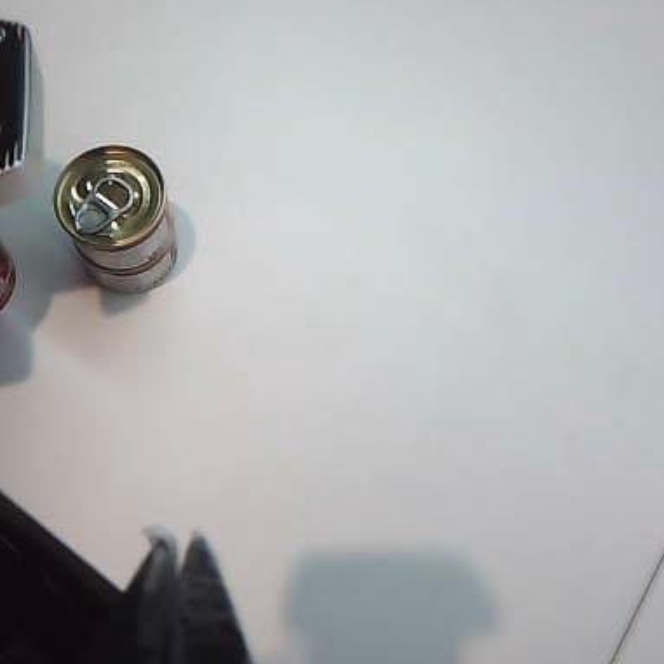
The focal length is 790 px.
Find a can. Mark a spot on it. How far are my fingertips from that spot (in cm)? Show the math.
Where the fingertips would meet: pixel (185, 551), depth ≈ 9.6 cm
Can: pixel (112, 201), depth ≈ 38.4 cm
Ahead = object depth − fingertip depth = 38.4 − 9.6 = 28.8 cm
Right of the fingertips ≈ -6.2 cm
Down from the fingertips ≈ -5.8 cm
Total distance = √(ahead² + right² + down²) = √(28.8² + (-6.2)² + (-5.8)²) = 30.0 cm
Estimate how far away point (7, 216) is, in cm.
45.8
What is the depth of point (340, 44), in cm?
51.0
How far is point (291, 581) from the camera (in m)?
0.386
